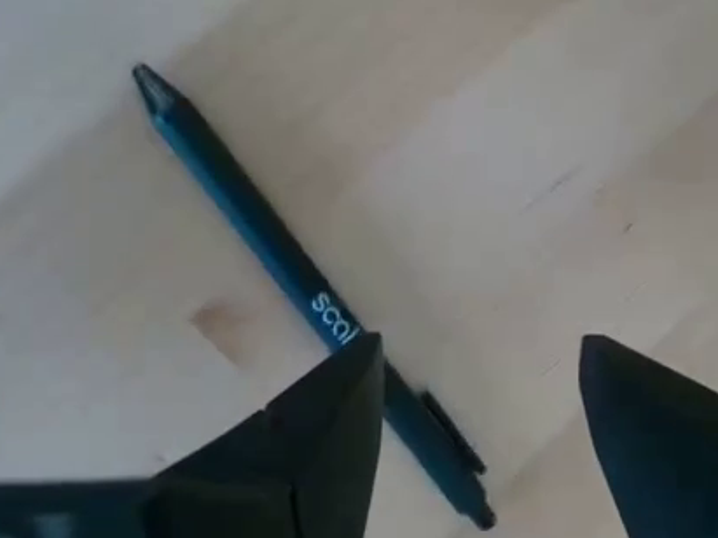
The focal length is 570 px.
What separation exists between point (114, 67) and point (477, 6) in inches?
3.29

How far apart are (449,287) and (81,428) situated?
0.09 metres

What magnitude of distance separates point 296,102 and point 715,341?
0.449ft

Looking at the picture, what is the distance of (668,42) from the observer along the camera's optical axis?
0.469 ft

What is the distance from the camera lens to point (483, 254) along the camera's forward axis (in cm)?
14.4

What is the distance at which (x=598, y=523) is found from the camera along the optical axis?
0.528 ft

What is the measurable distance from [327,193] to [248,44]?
0.121 feet

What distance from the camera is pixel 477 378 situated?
5.86 inches

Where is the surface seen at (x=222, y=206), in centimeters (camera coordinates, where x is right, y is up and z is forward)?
(-2.9, 1.3, 12.8)

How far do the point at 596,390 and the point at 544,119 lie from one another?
0.08 metres

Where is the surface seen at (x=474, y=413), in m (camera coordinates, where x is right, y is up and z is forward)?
(0.031, -0.039, 0.150)

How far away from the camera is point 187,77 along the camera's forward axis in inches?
5.10

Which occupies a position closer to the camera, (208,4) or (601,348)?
(601,348)

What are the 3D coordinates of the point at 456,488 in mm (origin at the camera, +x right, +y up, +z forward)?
(26, -58, 147)

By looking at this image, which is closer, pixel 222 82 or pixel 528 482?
pixel 222 82

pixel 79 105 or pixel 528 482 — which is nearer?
pixel 79 105

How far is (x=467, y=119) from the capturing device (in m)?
0.14

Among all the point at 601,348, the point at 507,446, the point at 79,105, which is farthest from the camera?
the point at 507,446

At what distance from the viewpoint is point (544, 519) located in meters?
0.16

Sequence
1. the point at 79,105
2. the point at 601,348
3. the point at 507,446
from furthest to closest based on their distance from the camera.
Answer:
the point at 507,446 > the point at 79,105 > the point at 601,348

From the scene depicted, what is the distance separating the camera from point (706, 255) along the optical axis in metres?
0.15

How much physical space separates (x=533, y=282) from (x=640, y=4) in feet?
0.26

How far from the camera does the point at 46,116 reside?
0.417ft
